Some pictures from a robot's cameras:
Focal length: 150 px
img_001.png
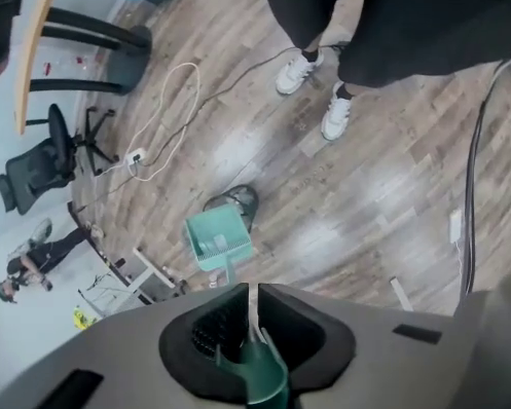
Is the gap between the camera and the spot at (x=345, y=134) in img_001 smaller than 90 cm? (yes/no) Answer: yes
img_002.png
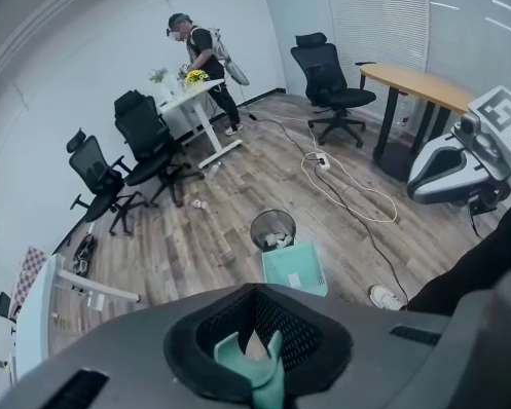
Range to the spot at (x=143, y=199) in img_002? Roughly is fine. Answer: Roughly 167 cm.
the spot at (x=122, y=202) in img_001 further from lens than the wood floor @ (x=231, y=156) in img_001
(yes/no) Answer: yes
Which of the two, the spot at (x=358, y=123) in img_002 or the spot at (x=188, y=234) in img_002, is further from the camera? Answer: The spot at (x=358, y=123) in img_002, it's more distant.
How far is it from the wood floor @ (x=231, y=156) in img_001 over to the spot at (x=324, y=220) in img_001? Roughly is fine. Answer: 63 cm
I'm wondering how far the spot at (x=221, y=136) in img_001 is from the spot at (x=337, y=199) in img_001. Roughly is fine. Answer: It comes to 70 cm.
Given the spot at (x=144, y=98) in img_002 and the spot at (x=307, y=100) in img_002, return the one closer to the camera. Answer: Pretty sure it's the spot at (x=144, y=98) in img_002.
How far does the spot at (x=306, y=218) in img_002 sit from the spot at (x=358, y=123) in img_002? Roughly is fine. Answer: The distance is about 130 cm.
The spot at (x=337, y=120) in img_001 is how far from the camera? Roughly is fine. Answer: That's 60 cm.
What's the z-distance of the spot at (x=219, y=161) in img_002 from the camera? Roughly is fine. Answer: Estimated at 168 cm.
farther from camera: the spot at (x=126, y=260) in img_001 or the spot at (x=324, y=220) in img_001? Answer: The spot at (x=126, y=260) in img_001 is farther.
